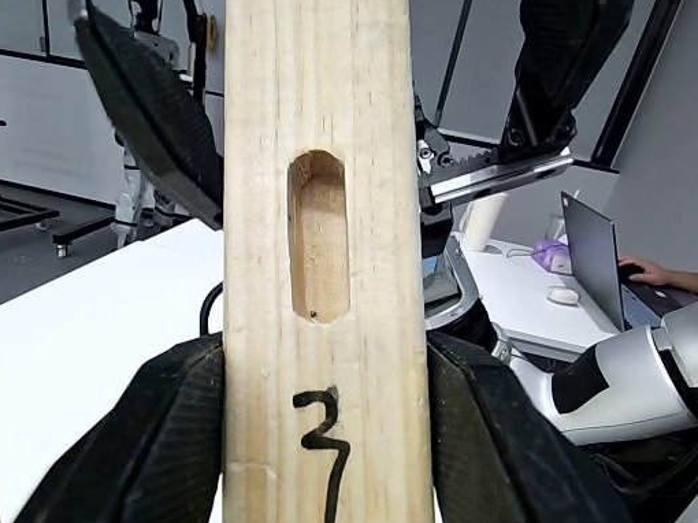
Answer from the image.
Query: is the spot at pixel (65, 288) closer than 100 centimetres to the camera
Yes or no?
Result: Yes.
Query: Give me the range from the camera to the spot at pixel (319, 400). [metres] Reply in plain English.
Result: Looking through the camera, the spot at pixel (319, 400) is about 0.077 metres away.
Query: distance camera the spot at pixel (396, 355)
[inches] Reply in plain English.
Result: The camera is separated from the spot at pixel (396, 355) by 3.1 inches.
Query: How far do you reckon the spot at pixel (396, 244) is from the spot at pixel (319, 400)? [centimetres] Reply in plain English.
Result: The segment joining the spot at pixel (396, 244) and the spot at pixel (319, 400) has a length of 3.5 centimetres.
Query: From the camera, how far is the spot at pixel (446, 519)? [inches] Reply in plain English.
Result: In camera coordinates, the spot at pixel (446, 519) has a depth of 2.8 inches.
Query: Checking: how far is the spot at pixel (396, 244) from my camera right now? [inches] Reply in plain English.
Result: The distance between the lens and the spot at pixel (396, 244) is 3.4 inches.
